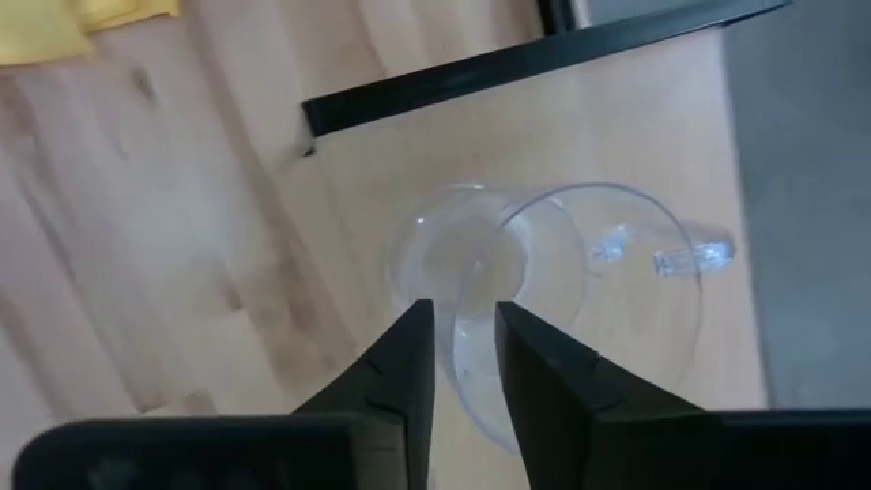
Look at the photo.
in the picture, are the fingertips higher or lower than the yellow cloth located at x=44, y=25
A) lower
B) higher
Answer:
A
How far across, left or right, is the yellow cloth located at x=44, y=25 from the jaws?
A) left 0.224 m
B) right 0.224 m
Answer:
A
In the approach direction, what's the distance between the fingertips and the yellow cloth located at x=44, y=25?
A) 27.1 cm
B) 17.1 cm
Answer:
B
